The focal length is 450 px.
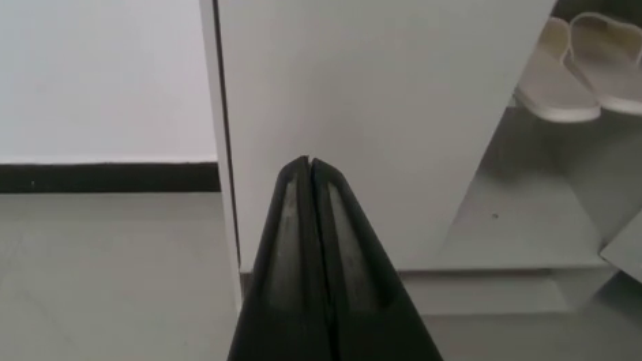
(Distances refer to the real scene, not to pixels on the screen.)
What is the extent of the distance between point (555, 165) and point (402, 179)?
0.39 meters

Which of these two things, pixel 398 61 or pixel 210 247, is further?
pixel 210 247

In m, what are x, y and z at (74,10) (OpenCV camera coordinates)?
(-0.328, -0.227, 0.569)

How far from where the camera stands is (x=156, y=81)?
2.149 feet

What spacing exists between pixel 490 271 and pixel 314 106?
48.5 centimetres

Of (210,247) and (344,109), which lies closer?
(344,109)

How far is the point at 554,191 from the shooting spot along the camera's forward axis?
69.7 cm

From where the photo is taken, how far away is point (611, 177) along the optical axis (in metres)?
0.62

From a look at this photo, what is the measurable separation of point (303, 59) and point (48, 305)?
1.883 feet

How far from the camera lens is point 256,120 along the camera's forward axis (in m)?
0.38

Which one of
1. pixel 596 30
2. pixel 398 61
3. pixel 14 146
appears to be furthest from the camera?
pixel 14 146

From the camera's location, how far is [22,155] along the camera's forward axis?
28.54 inches

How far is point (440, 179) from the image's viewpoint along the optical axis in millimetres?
464

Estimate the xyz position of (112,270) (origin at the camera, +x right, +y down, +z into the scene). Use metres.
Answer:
(-0.337, 0.145, 0.691)

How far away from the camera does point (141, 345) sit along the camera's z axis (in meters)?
0.62

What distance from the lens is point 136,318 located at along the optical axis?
2.108ft

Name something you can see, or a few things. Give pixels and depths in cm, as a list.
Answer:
- floor [17, 309]: 63.1 cm

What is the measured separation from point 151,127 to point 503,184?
1.813 ft
